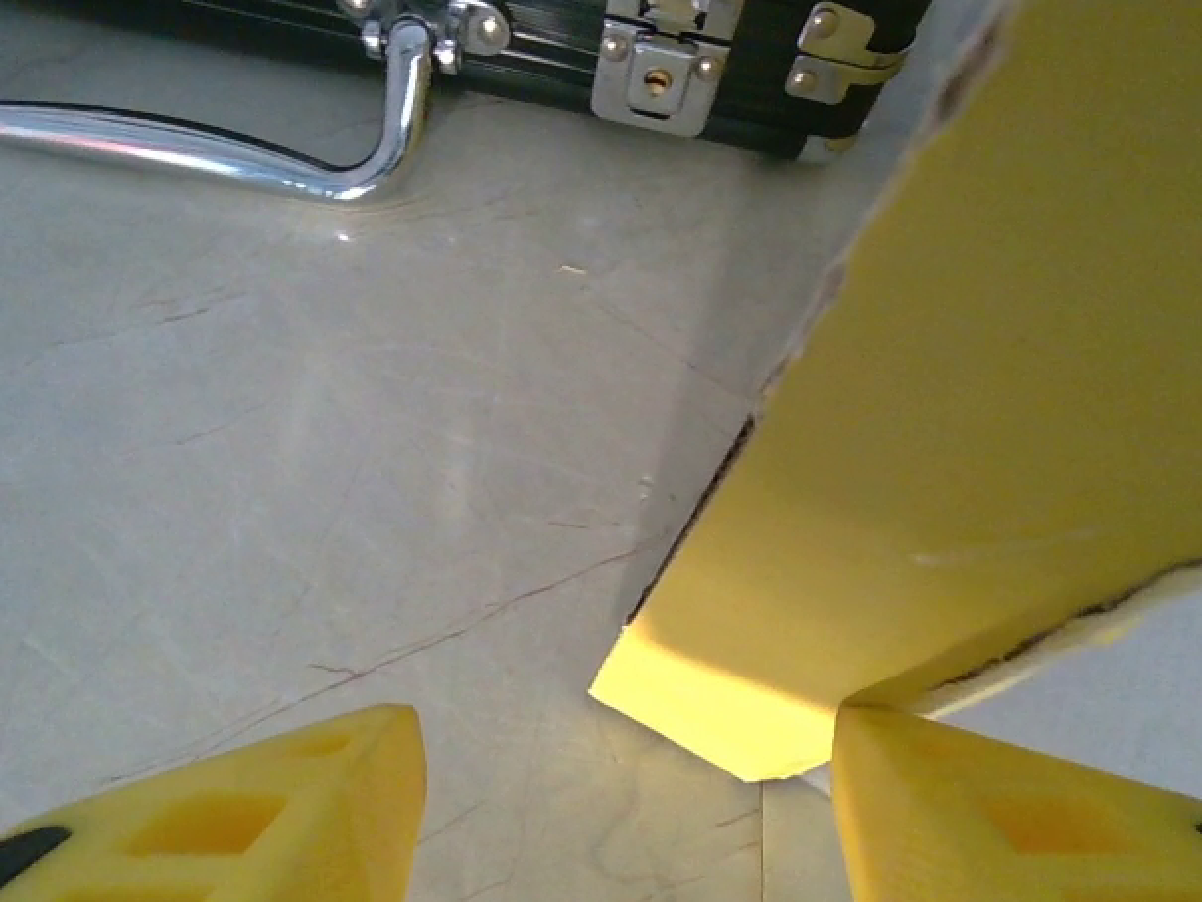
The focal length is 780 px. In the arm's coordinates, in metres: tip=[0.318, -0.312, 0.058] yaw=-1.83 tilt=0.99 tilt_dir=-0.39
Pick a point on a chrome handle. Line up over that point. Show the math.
Chrome handle: at (299, 163)
Where the gripper would land: (583, 791)
Error right in the image: about -0.065 m
Error up in the image: about 0.118 m
Image right, in the arm's axes = (cos(yaw), sin(yaw)) = (cos(-1.83), sin(-1.83)) = (-0.256, -0.967)
Image up, in the arm's axes = (-sin(yaw), cos(yaw)) = (0.967, -0.256)
Move = error right * image right + error up * image up = -0.065 * (-0.256, -0.967) + 0.118 * (0.967, -0.256) = (0.131, 0.033) m
Goal = tip + move = (0.318, -0.312) + (0.131, 0.033) = (0.449, -0.279) m
Length of the move = sqrt(0.131^2 + 0.033^2) = 0.135 m
Already lined up (within 0.02 m)? 0.135 >= 0.02, so no
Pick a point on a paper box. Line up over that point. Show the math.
Paper box: at (994, 374)
Where the gripper would land: (583, 791)
Error right in the image: about 0.015 m
Error up in the image: about 0.016 m
Image right, in the arm's axes = (cos(yaw), sin(yaw)) = (cos(-1.83), sin(-1.83)) = (-0.256, -0.967)
Image up, in the arm's axes = (-sin(yaw), cos(yaw)) = (0.967, -0.256)
Move = error right * image right + error up * image up = 0.015 * (-0.256, -0.967) + 0.016 * (0.967, -0.256) = (0.012, -0.019) m
Goal = tip + move = (0.318, -0.312) + (0.012, -0.019) = (0.330, -0.331) m
Length of the move = sqrt(0.012^2 + (-0.019)^2) = 0.022 m
Already lined up (within 0.02 m)? 0.022 >= 0.02, so no
